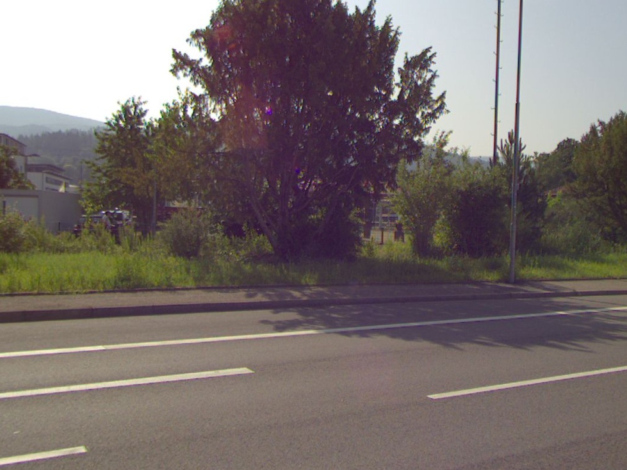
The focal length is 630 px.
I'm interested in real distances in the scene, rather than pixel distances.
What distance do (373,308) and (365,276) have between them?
10.3 ft

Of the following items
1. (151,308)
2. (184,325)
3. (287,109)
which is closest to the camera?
(184,325)

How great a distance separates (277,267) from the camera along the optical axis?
1503cm

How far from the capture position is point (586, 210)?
2608cm

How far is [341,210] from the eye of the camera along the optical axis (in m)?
17.7

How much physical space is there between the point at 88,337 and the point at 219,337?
65.8 inches

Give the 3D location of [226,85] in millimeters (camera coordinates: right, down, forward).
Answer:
(-2155, -3578, 15728)

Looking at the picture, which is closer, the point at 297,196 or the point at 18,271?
the point at 18,271

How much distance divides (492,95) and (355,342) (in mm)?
15935

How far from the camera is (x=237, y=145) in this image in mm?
15929

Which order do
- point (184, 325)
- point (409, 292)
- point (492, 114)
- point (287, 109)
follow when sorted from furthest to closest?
point (492, 114)
point (287, 109)
point (409, 292)
point (184, 325)

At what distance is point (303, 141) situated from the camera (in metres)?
17.1

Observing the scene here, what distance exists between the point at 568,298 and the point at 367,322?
5.94 m

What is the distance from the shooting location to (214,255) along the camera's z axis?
16764 mm

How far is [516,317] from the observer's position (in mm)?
10616

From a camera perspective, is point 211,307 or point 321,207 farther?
point 321,207

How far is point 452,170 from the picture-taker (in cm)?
2094

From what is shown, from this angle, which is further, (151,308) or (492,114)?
(492,114)

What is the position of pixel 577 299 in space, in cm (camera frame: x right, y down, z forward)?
(572, 133, 1354)

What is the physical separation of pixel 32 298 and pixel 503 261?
36.4ft

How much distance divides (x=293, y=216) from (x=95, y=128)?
21.5 meters

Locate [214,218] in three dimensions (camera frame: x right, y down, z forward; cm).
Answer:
(-337, -57, 2164)

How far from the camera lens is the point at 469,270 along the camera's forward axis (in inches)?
638
